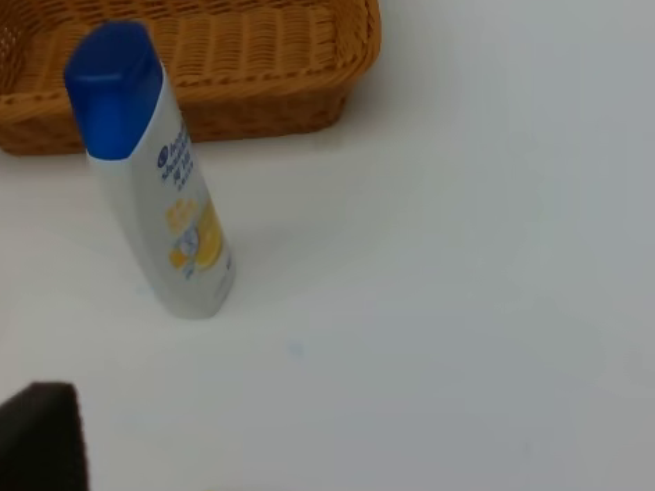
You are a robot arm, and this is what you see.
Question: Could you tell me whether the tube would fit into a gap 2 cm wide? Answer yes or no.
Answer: no

